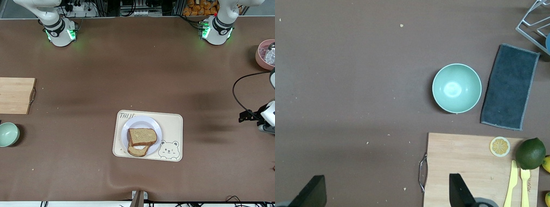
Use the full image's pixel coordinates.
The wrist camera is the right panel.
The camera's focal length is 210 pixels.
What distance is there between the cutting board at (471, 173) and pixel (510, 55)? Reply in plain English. They're about 36.0 centimeters apart.
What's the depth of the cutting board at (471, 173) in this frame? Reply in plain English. Close to 61.5 centimeters.
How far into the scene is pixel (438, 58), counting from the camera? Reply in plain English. Close to 61.6 centimeters.
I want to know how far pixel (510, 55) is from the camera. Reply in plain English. Roughly 62.0 centimeters.
